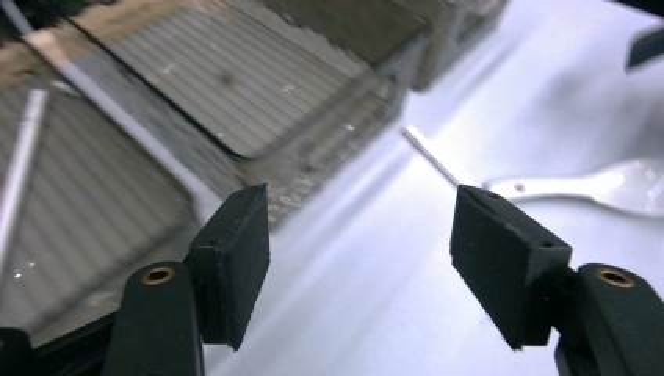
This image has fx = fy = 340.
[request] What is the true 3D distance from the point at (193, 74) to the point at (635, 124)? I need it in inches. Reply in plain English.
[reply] Straight-line distance, the point at (193, 74) to the point at (635, 124): 14.6 inches.
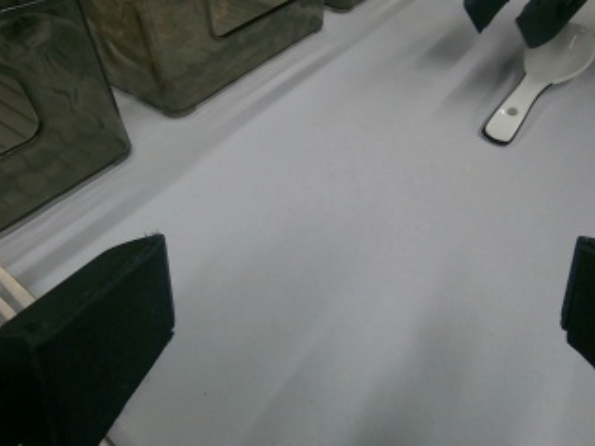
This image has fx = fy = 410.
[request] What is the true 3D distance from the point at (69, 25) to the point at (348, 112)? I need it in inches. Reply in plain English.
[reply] Straight-line distance, the point at (69, 25) to the point at (348, 112): 5.5 inches.
